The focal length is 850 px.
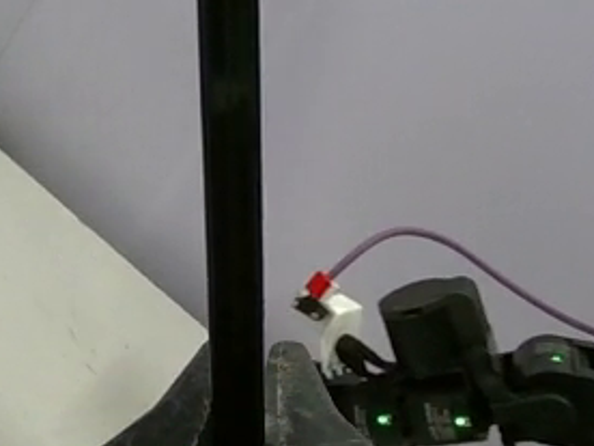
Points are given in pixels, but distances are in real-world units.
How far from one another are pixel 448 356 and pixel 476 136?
0.339 meters

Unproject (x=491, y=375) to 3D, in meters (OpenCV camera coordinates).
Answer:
(0.132, 0.104, 0.569)

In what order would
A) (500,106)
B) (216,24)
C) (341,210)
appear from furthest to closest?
(341,210)
(500,106)
(216,24)

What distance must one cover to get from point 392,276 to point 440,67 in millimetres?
225

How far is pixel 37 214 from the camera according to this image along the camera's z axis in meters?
0.891

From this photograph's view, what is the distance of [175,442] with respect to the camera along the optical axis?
95mm

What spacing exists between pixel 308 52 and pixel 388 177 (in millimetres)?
154

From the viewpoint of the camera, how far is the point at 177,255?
0.973m

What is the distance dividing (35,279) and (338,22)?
1.292ft

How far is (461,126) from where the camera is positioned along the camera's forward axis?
860mm

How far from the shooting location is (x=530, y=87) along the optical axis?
2.734 ft

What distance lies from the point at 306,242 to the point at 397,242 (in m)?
0.100

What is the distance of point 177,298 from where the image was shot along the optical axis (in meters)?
0.985

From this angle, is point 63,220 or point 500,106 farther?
point 63,220

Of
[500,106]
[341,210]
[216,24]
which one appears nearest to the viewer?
[216,24]

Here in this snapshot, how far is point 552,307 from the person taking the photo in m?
0.882

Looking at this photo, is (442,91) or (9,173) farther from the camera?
(9,173)

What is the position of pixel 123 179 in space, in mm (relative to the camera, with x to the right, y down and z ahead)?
(-198, -49, 969)

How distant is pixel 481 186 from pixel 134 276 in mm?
381

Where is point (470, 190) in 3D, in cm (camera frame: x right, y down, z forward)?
(17.8, -3.3, 87.5)

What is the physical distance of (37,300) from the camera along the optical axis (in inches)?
30.73

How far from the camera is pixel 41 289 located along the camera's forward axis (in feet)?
2.624

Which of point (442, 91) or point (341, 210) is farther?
point (341, 210)
